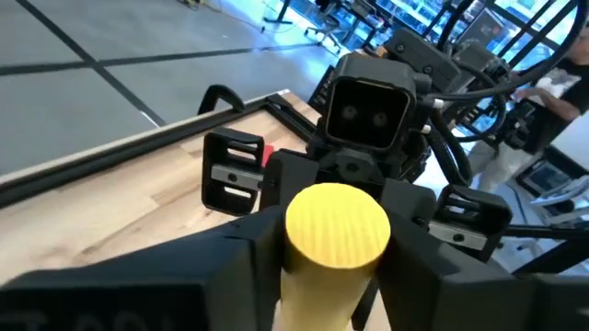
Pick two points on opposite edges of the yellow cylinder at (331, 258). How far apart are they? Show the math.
Actual size: about 2.5 cm
Endpoints: (286, 255), (376, 261)
Size in pixels = sqrt((376 - 286)^2 + (261 - 255)^2) = 90 px
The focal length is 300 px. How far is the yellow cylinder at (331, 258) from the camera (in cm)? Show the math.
Distance from the camera = focal length * actual size / size in pixels = 300 * 2.5 / 90 = 8.3 cm
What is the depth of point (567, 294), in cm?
3.5
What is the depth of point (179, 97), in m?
2.14
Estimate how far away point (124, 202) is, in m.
0.42
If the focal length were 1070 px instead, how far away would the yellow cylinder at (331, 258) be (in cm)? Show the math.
Distance from the camera = focal length * actual size / size in pixels = 1070 * 2.5 / 90 = 29.7 cm
